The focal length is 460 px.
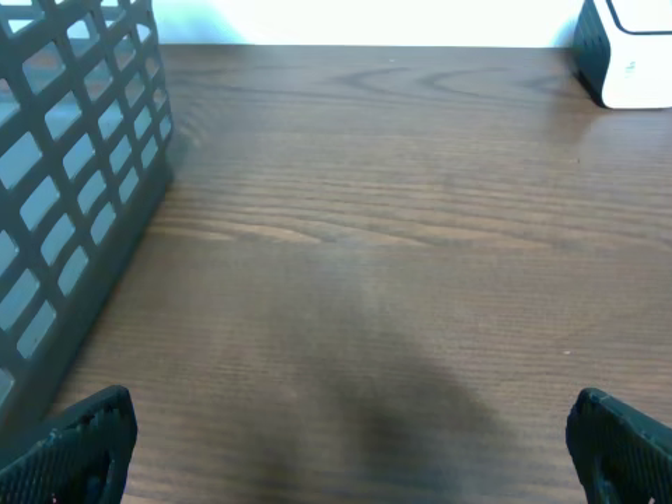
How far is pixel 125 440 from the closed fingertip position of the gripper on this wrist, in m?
0.048

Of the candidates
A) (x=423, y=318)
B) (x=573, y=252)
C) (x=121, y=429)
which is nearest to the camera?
(x=121, y=429)

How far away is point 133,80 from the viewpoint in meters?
0.293

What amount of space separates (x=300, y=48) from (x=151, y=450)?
46.7 centimetres

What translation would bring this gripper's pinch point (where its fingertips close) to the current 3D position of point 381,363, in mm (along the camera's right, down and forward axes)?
(23, 26, 150)

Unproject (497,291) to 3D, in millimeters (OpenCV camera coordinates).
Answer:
(100, 25, 277)

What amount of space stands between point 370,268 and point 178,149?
21.3 cm

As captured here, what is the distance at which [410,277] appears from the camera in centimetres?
28.6

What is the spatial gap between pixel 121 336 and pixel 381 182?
21.1 cm

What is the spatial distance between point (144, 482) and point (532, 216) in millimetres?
288

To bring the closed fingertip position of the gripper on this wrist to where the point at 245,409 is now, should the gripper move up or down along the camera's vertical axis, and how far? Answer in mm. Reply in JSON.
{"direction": "down", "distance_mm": 45}

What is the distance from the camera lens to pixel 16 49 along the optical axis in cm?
17.8

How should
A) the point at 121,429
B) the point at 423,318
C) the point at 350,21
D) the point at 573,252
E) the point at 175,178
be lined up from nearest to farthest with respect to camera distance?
the point at 121,429 → the point at 423,318 → the point at 573,252 → the point at 175,178 → the point at 350,21

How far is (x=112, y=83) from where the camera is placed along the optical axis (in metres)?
0.252

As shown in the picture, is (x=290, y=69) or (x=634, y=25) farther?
(x=290, y=69)

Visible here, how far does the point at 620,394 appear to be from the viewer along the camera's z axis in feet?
0.748

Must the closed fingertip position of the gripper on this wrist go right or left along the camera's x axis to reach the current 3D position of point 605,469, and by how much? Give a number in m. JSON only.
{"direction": "right", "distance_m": 0.048}

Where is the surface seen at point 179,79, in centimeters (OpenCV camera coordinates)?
(-16.7, -18.5, 49.0)

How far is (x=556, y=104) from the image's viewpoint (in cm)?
43.5

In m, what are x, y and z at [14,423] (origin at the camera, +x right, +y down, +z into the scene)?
(-0.140, 0.075, 0.199)

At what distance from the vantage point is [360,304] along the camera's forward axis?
0.896ft

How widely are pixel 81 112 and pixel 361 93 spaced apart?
29.2 cm

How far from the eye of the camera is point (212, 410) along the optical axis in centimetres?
22.9

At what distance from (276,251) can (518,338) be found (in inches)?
6.30

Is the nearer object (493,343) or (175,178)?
(493,343)

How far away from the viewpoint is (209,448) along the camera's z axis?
216mm

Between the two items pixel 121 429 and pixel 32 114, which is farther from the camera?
pixel 32 114
